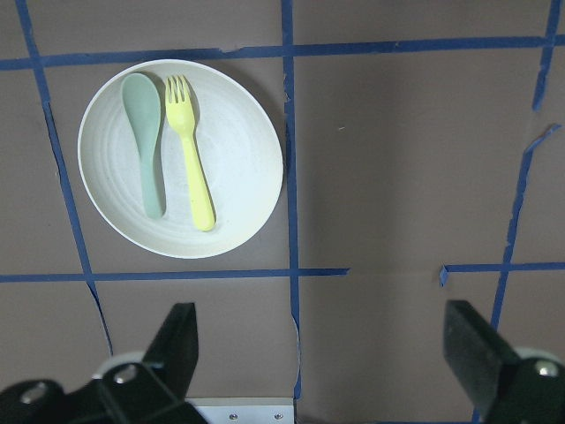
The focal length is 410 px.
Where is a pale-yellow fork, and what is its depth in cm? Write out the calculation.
Position in the image: (191, 176)
Endpoints: (175, 76), (202, 231)
Span in the image = √((202 − 175)² + (231 − 76)²) = 157 px
Actual span ≈ 15.7 cm
Depth = focal length × actual span ÷ span in the image = 410 × 15.7 ÷ 157 = 41.0 cm
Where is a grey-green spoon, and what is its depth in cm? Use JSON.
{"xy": [147, 146], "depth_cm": 40.3}
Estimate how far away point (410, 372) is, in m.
0.53
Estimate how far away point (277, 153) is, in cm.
39.7
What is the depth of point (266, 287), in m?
0.48
